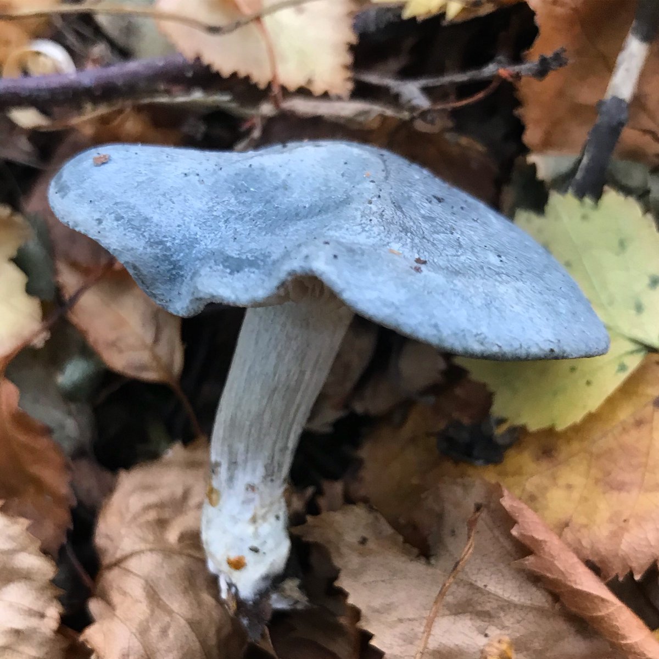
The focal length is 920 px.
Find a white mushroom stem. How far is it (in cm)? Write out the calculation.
Location: (264, 434)
Endpoints: (225, 595), (307, 294)
Apparent size = √((307 − 225)² + (595 − 294)²) = 312 px
Real size ≈ 3.8 cm
Distance from the camera = focal length × real size / apparent size = 920 × 3.8 / 312 = 11.2 cm
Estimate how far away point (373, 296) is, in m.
0.082
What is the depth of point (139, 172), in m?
0.097
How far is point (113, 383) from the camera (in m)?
0.126
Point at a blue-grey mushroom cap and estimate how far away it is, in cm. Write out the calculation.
Location: (326, 240)
Endpoints: (53, 180), (603, 327)
Apparent size = √((603 − 53)² + (327 − 180)²) = 569 px
Real size ≈ 5.7 cm
Distance from the camera = focal length × real size / apparent size = 920 × 5.7 / 569 = 9.2 cm
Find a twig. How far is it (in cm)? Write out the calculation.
Location: (473, 76)
Endpoints: (358, 79), (566, 62)
Apparent size = √((566 − 358)² + (79 − 62)²) = 209 px
Real size ≈ 2.8 cm
Distance from the camera = focal length × real size / apparent size = 920 × 2.8 / 209 = 12.3 cm
